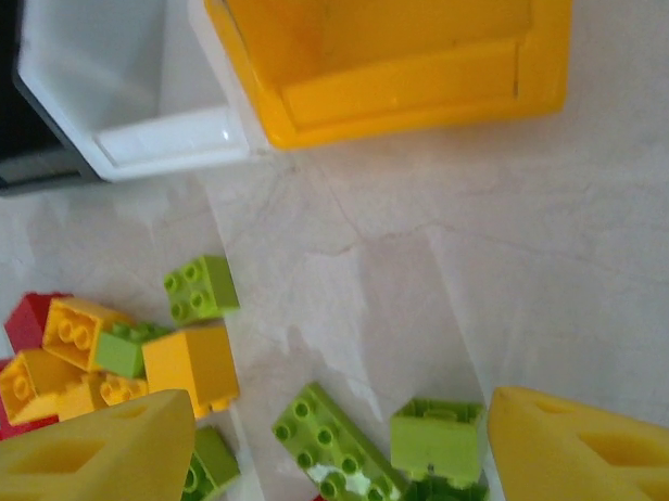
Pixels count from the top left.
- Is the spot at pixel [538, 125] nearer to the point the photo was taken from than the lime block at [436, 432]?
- No
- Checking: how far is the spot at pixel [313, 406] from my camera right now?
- Roughly 0.199m
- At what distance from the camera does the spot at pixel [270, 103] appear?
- Roughly 0.178m
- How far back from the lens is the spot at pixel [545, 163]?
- Roughly 0.174m
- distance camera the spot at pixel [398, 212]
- Roughly 0.201m
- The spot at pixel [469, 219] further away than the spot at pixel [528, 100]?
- Yes
